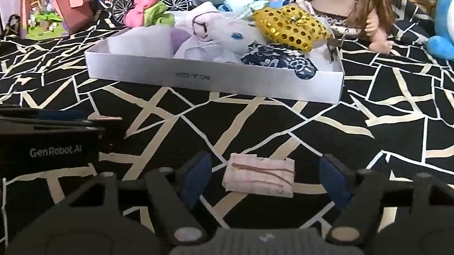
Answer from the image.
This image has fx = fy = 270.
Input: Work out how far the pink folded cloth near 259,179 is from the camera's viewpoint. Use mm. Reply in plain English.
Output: The z-distance from the camera to the pink folded cloth near 259,179 is 166 mm.
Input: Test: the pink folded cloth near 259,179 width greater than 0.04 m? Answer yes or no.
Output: No.
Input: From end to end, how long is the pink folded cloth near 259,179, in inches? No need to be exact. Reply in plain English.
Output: Tip to tip, the pink folded cloth near 259,179 measures about 2 in.
